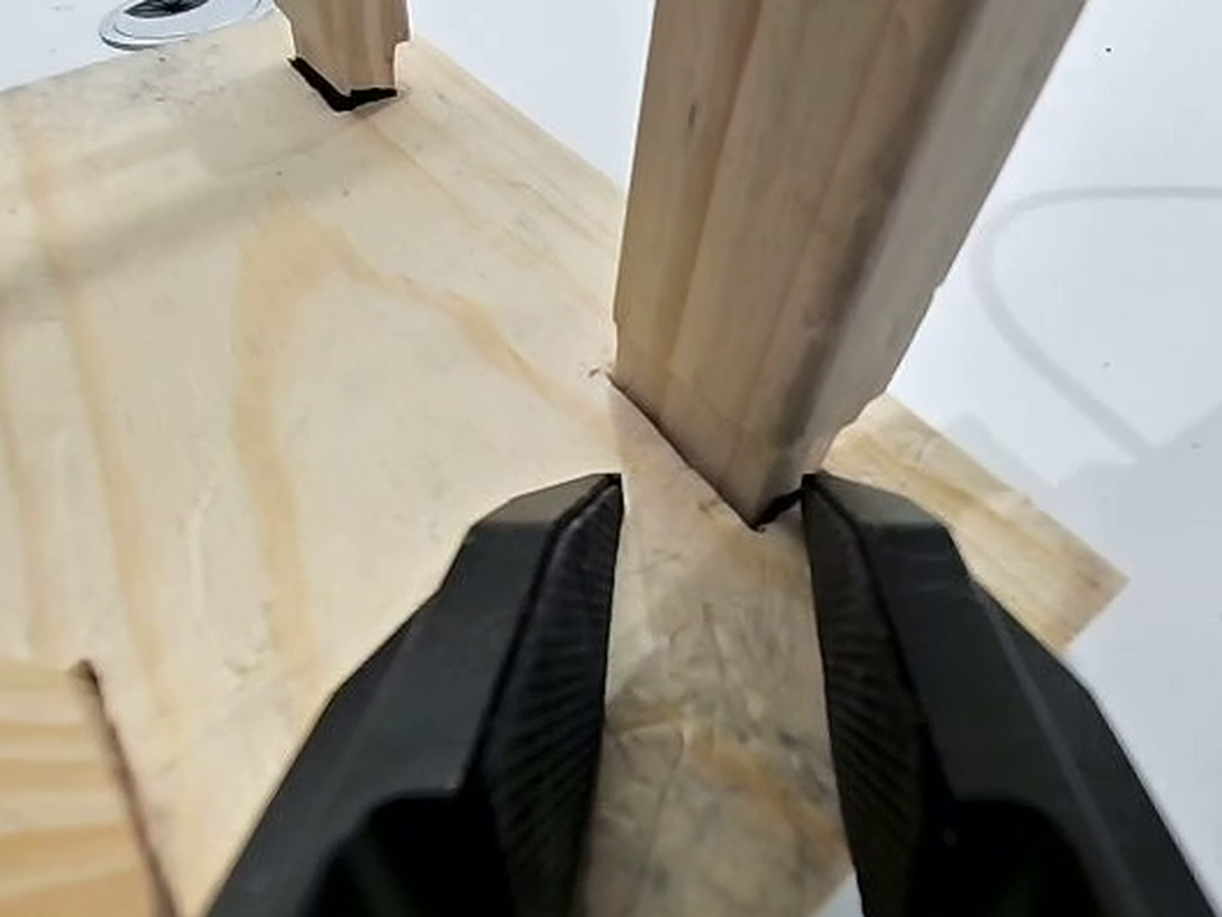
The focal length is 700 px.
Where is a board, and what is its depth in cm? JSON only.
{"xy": [269, 336], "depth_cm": 12.7}
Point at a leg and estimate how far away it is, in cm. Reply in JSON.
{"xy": [869, 5], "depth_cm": 6.2}
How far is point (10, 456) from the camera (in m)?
0.108
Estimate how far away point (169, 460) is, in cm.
10.9
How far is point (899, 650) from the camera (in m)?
0.061
